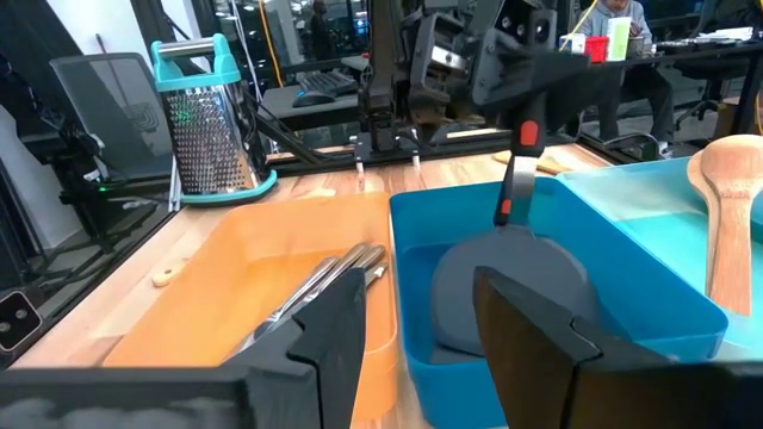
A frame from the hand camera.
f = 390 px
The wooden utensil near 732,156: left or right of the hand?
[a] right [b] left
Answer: a
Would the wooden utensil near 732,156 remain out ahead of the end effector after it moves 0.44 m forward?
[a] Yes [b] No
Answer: b
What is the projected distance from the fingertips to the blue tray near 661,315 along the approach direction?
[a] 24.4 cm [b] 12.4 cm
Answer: b
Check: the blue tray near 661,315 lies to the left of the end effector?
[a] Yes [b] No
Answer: b
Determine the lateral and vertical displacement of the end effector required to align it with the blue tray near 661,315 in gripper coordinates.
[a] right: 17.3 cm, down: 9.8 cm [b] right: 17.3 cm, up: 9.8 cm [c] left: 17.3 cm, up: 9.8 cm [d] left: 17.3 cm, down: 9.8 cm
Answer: a
